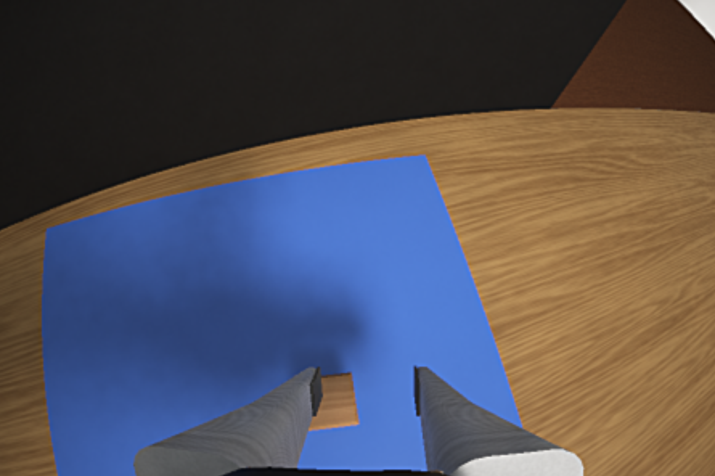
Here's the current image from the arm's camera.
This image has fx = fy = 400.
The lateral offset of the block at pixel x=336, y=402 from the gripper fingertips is 0.6 inches to the left.
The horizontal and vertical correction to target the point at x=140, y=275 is 5.3 inches to the left and 1.3 inches up.
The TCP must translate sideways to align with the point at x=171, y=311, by 4.4 inches to the left.
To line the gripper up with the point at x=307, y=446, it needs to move 1.3 inches to the left.
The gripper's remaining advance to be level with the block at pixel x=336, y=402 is 0.8 inches.
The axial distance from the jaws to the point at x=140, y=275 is 2.2 inches.
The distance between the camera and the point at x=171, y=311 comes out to 7.8 inches.
